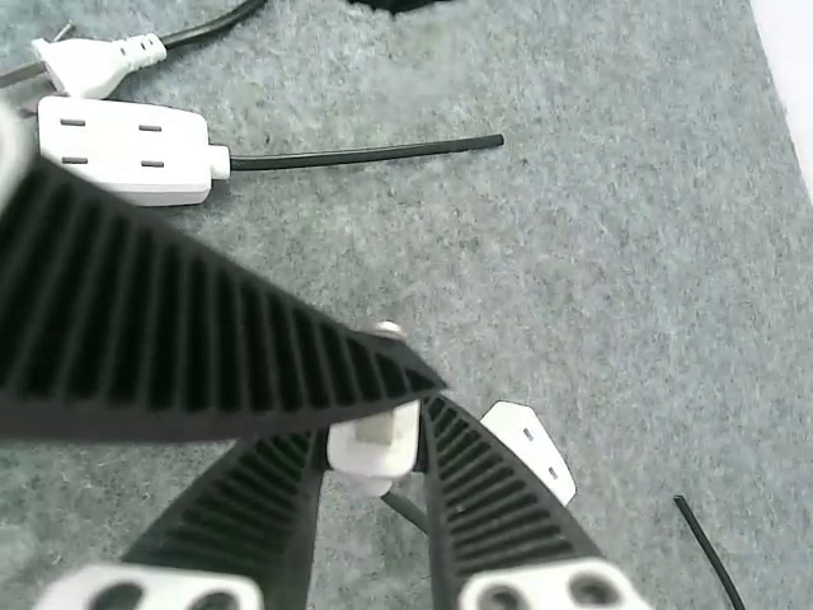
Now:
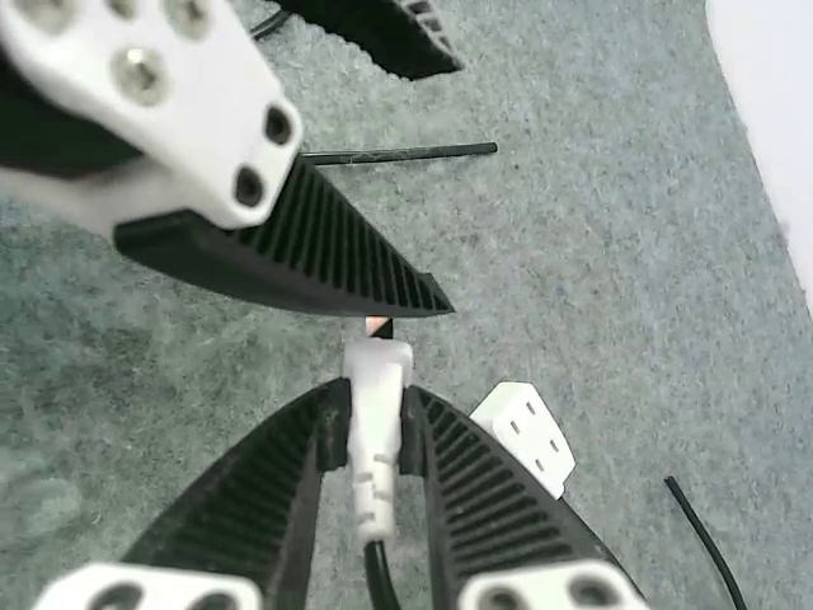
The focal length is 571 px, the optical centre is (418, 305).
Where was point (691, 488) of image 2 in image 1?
[703, 507]
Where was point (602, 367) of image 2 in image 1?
[612, 380]
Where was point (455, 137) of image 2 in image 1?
[456, 130]
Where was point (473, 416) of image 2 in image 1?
hidden
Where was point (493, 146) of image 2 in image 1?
[499, 139]
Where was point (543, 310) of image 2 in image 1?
[548, 320]
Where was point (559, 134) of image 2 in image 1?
[574, 122]
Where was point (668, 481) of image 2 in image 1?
[678, 500]
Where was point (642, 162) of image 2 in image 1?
[666, 150]
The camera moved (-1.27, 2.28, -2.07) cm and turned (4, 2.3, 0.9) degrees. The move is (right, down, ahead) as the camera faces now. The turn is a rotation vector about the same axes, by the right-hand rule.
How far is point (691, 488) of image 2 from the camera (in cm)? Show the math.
Match in image 1: (703, 507)
Lens distortion: small
Corrected for the turn = (703, 507) rotated by (-4, -2.3, -0.9) degrees = (686, 544)
Parallax in y = 544 − 488 = 56 px
Pixels from centre = 544 − 305 = 239 px
Depth = (focal length × move down − pixels from centre × move ahead) ÷ parallax = (571 × 2.28 − 239 × (-2.07)) ÷ 56 = (1301.88 − (-494.73)) ÷ 56 = 1796.61 ÷ 56 = 32.1 cm
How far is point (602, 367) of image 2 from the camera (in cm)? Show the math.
Match in image 1: (612, 380)
Lens distortion: small
Corrected for the turn = (612, 380) rotated by (-4, -2.3, -0.9) degrees = (590, 417)
Parallax in y = 417 − 367 = 50 px
Pixels from centre = 417 − 305 = 112 px
Depth = (focal length × move down − pixels from centre × move ahead) ÷ parallax = (571 × 2.28 − 112 × (-2.07)) ÷ 50 = (1301.88 − (-231.84)) ÷ 50 = 1533.72 ÷ 50 = 30.7 cm
